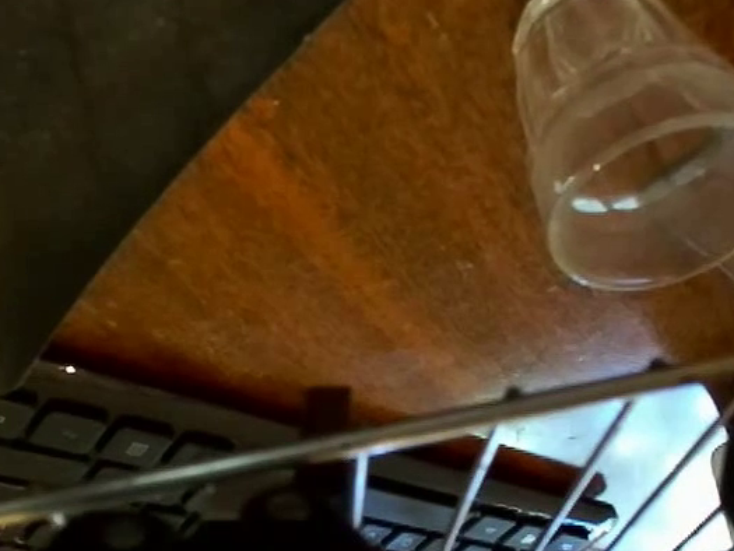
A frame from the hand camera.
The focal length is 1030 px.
**Question:** The spot at x=42, y=0 vs the spot at x=340, y=23: is the first one farther from the camera?
(A) No (B) Yes
**Answer:** (A)

**Question:** Camera-to-spot at x=505, y=458 range?
(A) 1.253 metres (B) 0.734 metres (C) 2.138 metres (D) 0.430 metres
**Answer:** (D)

**Question:** Estimate the distance from the camera to the spot at x=639, y=284.
(A) 0.239 metres (B) 0.131 metres
**Answer:** (A)

